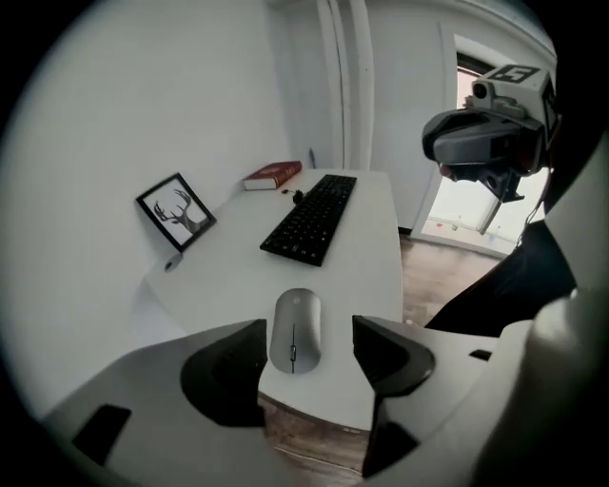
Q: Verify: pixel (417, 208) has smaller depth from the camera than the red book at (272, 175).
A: no
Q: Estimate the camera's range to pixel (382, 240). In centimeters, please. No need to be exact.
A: 28
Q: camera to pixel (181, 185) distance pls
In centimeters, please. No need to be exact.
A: 33
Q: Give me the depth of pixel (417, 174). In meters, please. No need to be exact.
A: 0.92
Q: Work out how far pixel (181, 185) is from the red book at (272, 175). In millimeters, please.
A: 330
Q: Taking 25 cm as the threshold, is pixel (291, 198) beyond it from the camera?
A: yes
